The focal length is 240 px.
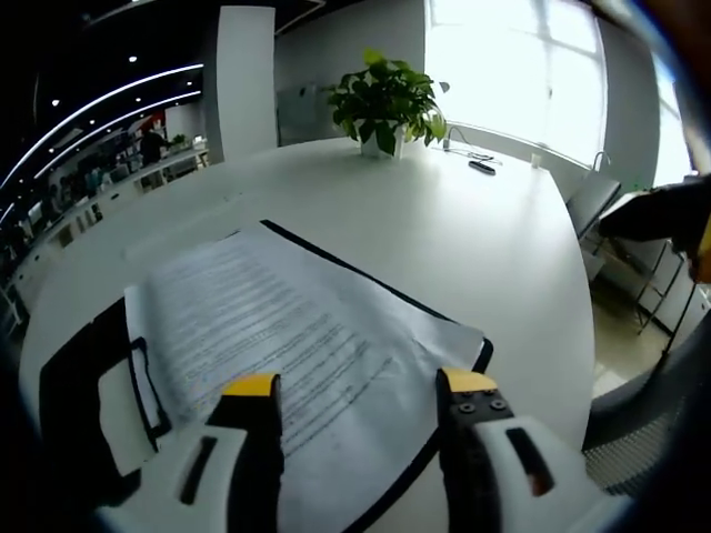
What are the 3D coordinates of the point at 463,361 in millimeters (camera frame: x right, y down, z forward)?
(68, 61, 131)

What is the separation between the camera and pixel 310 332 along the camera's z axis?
0.505 feet

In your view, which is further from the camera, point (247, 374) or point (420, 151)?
point (420, 151)

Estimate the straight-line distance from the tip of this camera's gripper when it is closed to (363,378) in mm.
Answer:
13

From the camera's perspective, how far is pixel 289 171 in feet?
1.799

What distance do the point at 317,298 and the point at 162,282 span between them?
0.175m

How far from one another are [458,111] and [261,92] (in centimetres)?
214.0

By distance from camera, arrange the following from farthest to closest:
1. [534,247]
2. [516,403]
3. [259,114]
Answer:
[259,114], [534,247], [516,403]

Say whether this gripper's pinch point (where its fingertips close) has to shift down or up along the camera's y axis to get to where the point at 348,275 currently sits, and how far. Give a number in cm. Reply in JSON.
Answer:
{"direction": "up", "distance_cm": 5.0}

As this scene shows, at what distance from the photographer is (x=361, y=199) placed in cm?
37.6

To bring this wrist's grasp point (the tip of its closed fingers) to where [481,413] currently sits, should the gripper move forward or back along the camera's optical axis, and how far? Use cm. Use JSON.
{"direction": "back", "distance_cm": 5.4}

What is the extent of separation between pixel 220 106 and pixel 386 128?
234.0 centimetres

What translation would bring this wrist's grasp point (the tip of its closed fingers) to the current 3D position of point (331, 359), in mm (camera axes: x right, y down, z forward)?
(-20, -1, 22)

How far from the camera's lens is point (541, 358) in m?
0.135

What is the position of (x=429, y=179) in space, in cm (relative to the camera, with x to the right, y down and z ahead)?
(16.4, -20.2, 49.9)

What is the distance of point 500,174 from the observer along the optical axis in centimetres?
64.8

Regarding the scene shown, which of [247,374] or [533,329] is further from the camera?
[533,329]

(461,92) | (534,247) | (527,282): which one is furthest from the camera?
(461,92)

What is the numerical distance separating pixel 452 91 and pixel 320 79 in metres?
1.764

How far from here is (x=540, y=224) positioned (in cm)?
33.9

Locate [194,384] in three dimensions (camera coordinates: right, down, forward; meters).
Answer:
(-0.106, 0.077, 0.110)

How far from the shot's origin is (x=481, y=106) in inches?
59.16

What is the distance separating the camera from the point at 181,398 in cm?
10.0

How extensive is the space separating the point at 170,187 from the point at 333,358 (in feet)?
2.788

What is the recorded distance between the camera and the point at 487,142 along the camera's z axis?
1.606 m

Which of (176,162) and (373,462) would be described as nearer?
(373,462)
